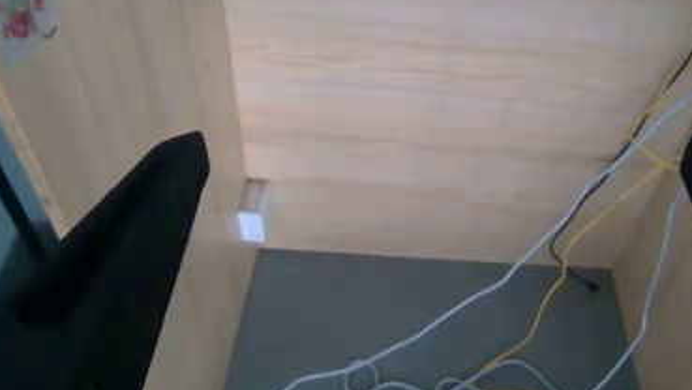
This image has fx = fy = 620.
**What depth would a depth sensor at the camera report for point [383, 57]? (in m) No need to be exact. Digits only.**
0.93

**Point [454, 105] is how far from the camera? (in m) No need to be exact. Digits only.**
0.99

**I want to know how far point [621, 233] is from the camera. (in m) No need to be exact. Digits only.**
1.18

